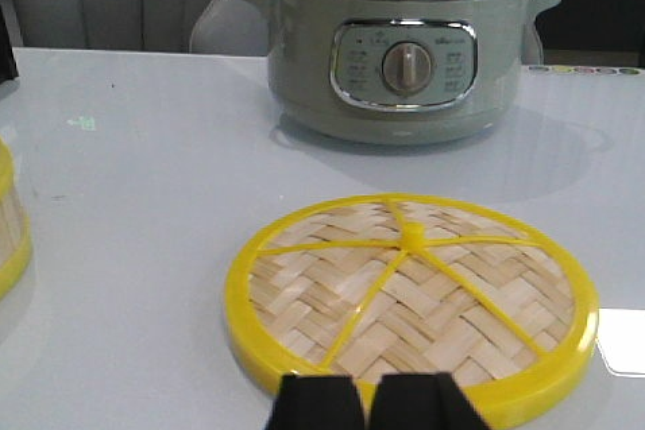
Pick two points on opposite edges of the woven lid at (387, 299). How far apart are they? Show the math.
Actual span ≈ 21.1 cm
Edges: (228, 273), (594, 333)
Span in pixels = sqrt((594 - 228)^2 + (333 - 273)^2) = 371 px
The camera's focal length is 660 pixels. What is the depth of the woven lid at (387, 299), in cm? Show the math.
Depth = focal length * actual span / span in pixels = 660 * 21.1 / 371 = 37.5 cm
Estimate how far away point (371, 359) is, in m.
0.328
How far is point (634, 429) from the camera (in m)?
0.329
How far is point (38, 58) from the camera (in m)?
0.816
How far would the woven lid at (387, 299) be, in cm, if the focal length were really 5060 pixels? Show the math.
Depth = focal length * actual span / span in pixels = 5060 * 21.1 / 371 = 287.8 cm
